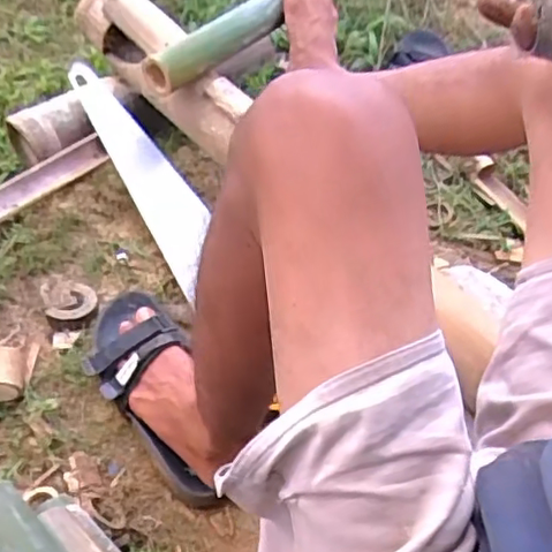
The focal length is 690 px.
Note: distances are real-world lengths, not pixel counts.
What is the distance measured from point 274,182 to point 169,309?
53.4 cm

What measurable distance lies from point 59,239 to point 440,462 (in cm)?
70.5

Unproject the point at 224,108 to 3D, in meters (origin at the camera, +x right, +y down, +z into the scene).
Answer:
(-0.068, -0.215, 0.896)

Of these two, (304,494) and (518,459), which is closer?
(304,494)

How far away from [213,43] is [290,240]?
59.3cm

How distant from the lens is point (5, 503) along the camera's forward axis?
54.6 cm

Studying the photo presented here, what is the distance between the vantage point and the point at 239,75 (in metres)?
1.122

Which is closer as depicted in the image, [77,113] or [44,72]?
[77,113]

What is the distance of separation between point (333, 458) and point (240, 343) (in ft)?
0.477

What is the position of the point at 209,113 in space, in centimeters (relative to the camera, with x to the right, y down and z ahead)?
(-8.7, -21.0, 89.7)

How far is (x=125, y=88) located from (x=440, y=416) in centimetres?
79.2

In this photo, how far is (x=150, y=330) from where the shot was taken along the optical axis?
33.04 inches

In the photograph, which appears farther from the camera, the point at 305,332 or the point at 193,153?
the point at 193,153

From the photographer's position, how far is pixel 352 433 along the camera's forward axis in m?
0.386

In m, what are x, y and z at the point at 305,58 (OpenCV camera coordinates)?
(0.038, -0.285, 0.918)

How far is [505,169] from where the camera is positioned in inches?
42.25

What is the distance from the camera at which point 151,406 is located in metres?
0.781

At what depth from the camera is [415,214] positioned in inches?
15.89

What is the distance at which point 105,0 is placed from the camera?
1013mm

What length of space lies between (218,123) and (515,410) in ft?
1.692

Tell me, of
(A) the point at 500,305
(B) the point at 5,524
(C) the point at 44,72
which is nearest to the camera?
(B) the point at 5,524

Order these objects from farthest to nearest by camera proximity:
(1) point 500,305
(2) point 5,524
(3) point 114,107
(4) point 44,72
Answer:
(4) point 44,72, (3) point 114,107, (1) point 500,305, (2) point 5,524

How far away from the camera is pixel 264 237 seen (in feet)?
1.355
